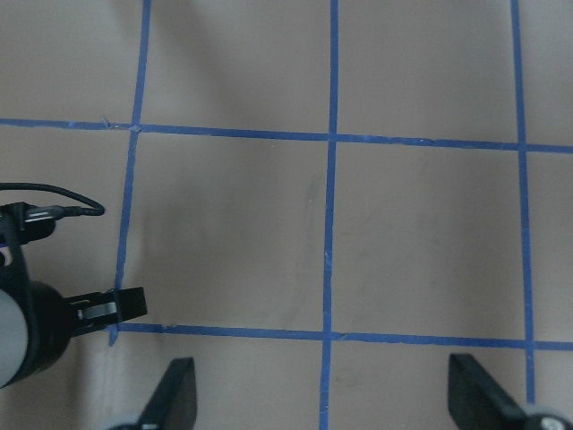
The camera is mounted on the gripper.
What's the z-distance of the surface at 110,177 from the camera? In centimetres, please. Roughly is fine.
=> about 50 centimeters
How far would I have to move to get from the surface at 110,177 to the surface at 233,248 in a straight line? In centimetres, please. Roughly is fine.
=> about 17 centimeters
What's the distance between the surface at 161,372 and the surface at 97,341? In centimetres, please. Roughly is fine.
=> about 8 centimeters
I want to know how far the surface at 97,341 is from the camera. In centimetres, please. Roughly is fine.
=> about 48 centimeters
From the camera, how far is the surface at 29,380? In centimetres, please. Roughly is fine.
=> about 47 centimeters
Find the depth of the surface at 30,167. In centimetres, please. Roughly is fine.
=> about 50 centimeters
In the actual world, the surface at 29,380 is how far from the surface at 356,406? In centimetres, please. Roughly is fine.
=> about 37 centimeters
